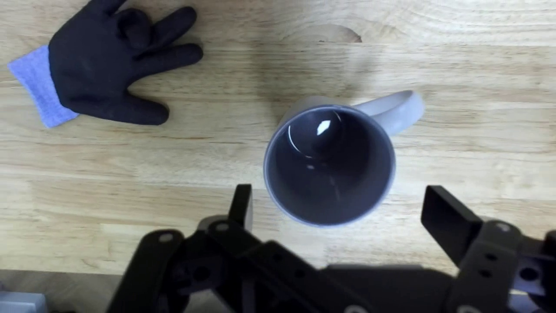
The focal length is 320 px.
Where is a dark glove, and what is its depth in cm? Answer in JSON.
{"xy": [95, 65], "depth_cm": 29.9}
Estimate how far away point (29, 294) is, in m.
1.277
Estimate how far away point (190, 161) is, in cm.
34.3
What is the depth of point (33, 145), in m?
0.346
